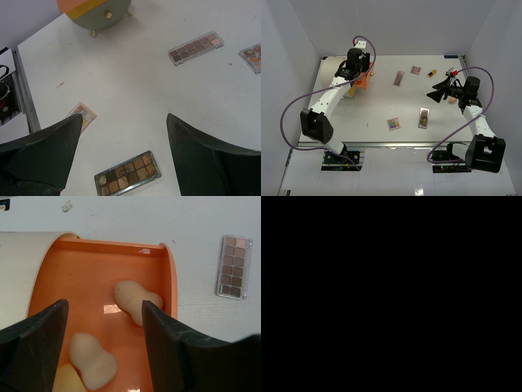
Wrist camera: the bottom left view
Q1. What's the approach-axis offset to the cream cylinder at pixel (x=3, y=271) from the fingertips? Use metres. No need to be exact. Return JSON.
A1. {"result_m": 0.03}

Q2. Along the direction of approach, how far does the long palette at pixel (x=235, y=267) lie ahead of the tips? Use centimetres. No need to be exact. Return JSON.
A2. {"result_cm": 19}

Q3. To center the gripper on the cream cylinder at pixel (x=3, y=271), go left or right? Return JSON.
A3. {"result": "left"}

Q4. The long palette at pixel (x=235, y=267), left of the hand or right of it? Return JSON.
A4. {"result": "right"}

